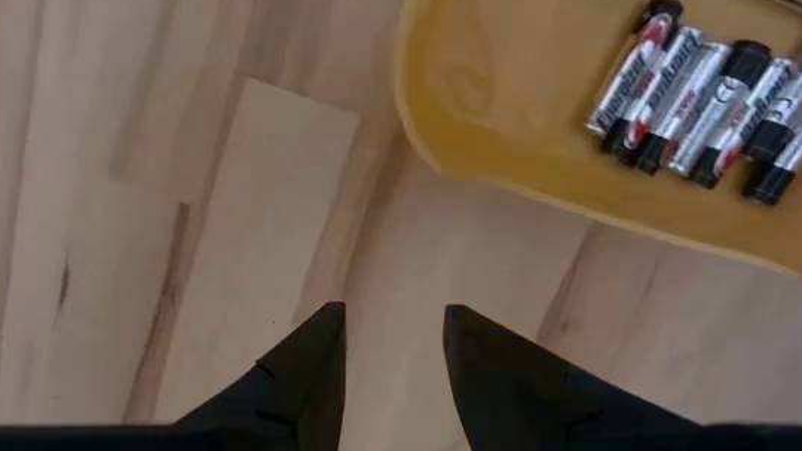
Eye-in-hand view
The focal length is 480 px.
I'm teleoperating. How do I nudge the gripper in its own frame to get to the yellow tray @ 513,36? -> Right 4.4 cm, up 6.5 cm, forward 7.5 cm
How far in front of the tool tip does the small dark cylindrical battery @ 724,147 sit along the gripper's pointing direction, ignoring sideways offset? -> 6.1 cm
Shift needed to aim at the small dark cylindrical battery @ 724,147, excluding any forward motion? -> Right 11.2 cm, up 3.1 cm
